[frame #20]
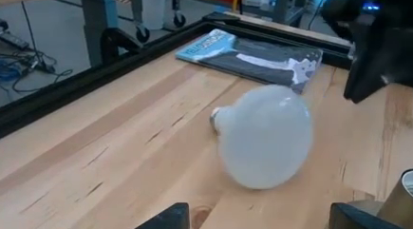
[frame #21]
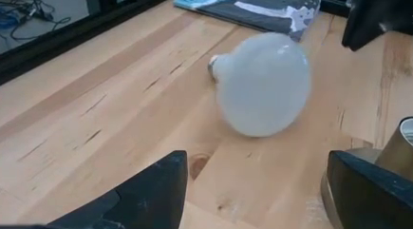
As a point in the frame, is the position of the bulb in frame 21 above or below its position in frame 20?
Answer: Above.
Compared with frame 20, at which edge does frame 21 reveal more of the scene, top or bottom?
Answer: Bottom.
